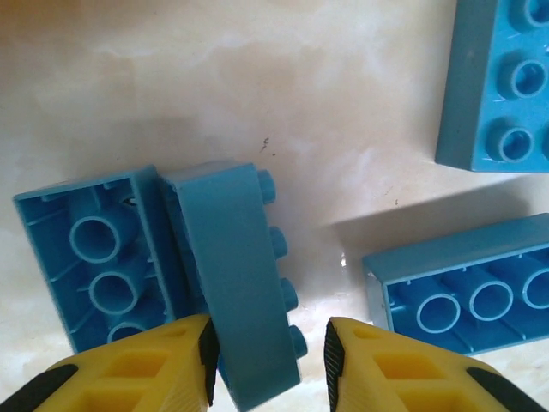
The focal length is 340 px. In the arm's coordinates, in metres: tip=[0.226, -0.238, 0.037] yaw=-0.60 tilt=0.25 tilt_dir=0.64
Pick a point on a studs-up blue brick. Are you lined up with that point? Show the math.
Studs-up blue brick: at (502, 86)
Going straight down, the gripper lands at: (271, 332)
Gap right in the image ≈ 0.059 m
Gap up in the image ≈ 0.066 m
Image right, in the arm's axes = (cos(yaw), sin(yaw)) = (cos(-0.60), sin(-0.60)) = (0.825, -0.565)
Image up, in the arm's axes = (-sin(yaw), cos(yaw)) = (0.565, 0.825)
Move = gap right * image right + gap up * image up = 0.059 * (0.825, -0.565) + 0.066 * (0.565, 0.825) = (0.086, 0.021) m
Target = tip + move = (0.226, -0.238) + (0.086, 0.021) = (0.312, -0.217) m
Length of the move = sqrt(0.086^2 + 0.021^2) = 0.089 m
Lined up (within 0.02 m)? 0.089 >= 0.02, so no
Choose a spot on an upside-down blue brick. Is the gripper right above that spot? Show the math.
Upside-down blue brick: at (94, 257)
Going straight down, the gripper lands at: (271, 332)
Gap right in the image ≈ -0.049 m
Gap up in the image ≈ 0.020 m
Image right, in the arm's axes = (cos(yaw), sin(yaw)) = (cos(-0.60), sin(-0.60)) = (0.825, -0.565)
Image up, in the arm's axes = (-sin(yaw), cos(yaw)) = (0.565, 0.825)
Move = gap right * image right + gap up * image up = -0.049 * (0.825, -0.565) + 0.020 * (0.565, 0.825) = (-0.029, 0.044) m
Target = tip + move = (0.226, -0.238) + (-0.029, 0.044) = (0.197, -0.194) m
Length of the move = sqrt((-0.029)^2 + 0.044^2) = 0.053 m
Lined up (within 0.02 m)? 0.053 >= 0.02, so no
